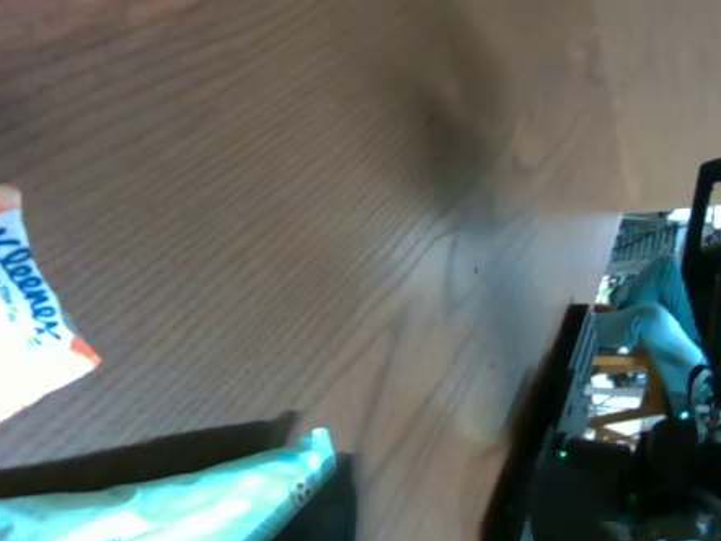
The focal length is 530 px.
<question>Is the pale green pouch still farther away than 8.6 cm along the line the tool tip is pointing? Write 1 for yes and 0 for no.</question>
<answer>0</answer>
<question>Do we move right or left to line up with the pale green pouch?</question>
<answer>left</answer>
